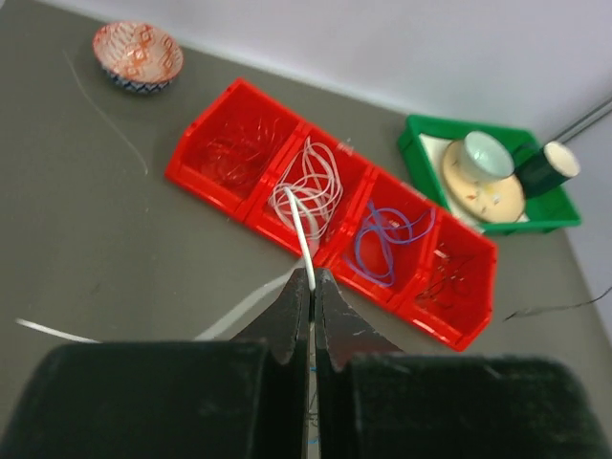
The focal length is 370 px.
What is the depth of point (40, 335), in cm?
37.9
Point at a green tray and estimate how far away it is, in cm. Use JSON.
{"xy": [551, 210], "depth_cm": 81.0}
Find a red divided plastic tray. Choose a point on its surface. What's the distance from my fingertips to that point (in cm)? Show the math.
Where the fingertips would meet: at (313, 278), depth ≈ 14.9 cm
Red divided plastic tray: at (236, 150), depth ≈ 56.5 cm
Ahead = object depth − fingertip depth = 56.5 − 14.9 = 41.6 cm
Right of the fingertips ≈ -11.3 cm
Down from the fingertips ≈ -14.0 cm
Straight-line distance = √(ahead² + right² + down²) = √(41.6² + (-11.3)² + (-14.0)²) = 45.3 cm
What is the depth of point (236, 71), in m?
0.665
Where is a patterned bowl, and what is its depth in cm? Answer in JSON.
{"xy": [141, 57], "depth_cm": 56.4}
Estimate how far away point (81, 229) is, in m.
0.441
